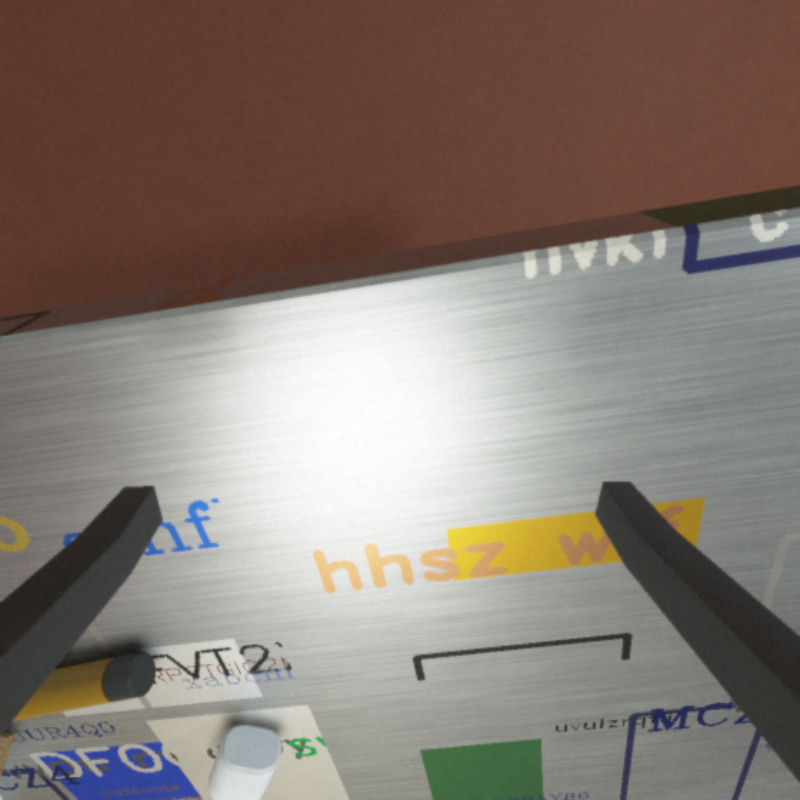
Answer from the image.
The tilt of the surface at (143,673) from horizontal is 90 deg.
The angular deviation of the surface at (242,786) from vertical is 90 deg.
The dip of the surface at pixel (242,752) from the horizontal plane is 90 deg.
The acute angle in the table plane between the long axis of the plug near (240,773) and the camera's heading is 21 deg.
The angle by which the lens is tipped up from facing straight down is 29 deg.
